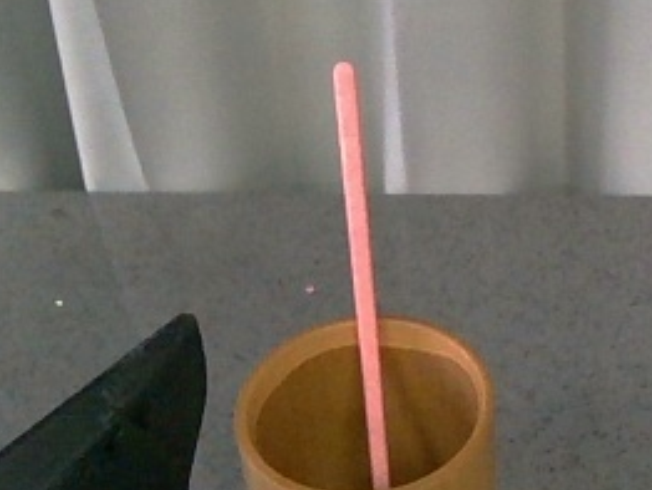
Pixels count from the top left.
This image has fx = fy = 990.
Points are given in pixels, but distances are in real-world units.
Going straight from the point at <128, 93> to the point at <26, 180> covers 12.1 centimetres.
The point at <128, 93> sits 63.4 centimetres from the camera.
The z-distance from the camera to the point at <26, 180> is 71.3 centimetres.
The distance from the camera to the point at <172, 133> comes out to 65.3 centimetres.
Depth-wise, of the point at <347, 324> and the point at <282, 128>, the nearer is the point at <347, 324>.
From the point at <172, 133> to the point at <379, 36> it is 15.3 centimetres.
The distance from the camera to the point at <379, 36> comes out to 58.4 centimetres.
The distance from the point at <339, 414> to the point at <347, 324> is 3.3 centimetres.
